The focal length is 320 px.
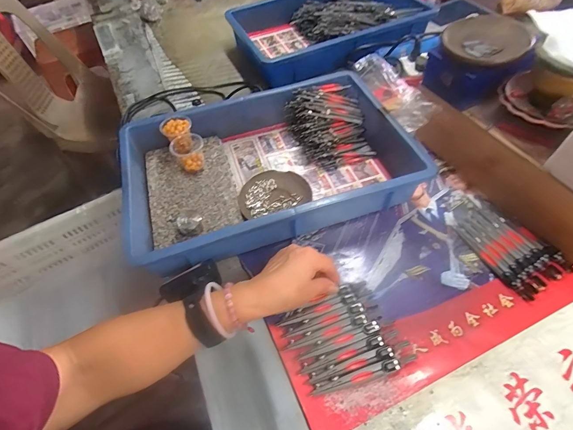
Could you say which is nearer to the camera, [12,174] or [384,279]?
[384,279]

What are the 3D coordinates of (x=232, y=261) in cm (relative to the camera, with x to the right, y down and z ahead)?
(-8.1, 6.9, 47.7)

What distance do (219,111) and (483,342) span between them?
522 mm

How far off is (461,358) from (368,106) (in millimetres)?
426

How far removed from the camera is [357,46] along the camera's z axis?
0.703 m

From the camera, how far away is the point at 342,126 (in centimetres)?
57.4

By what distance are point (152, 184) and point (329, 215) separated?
29.8 cm

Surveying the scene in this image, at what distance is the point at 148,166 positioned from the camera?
55.8 cm

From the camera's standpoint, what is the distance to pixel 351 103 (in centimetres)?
59.3

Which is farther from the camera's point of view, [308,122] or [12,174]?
[12,174]

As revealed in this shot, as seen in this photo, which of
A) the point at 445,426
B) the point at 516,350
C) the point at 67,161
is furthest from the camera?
the point at 67,161

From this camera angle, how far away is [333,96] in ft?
1.932

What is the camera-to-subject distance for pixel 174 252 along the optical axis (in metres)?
0.397

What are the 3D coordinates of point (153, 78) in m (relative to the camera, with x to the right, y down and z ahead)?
(-0.324, -0.332, 0.785)

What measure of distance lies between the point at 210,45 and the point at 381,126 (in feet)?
1.981

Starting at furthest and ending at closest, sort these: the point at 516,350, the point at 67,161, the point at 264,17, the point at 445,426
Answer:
the point at 67,161 > the point at 264,17 > the point at 516,350 > the point at 445,426

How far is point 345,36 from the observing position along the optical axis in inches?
27.06

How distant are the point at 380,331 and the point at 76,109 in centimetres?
137.5

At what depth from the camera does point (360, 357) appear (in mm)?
376

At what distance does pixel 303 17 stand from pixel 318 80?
34.8cm

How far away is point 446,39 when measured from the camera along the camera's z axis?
18.37 inches

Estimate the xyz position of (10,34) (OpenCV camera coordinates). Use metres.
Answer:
(-1.713, -1.118, 2.000)

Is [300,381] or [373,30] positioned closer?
[300,381]
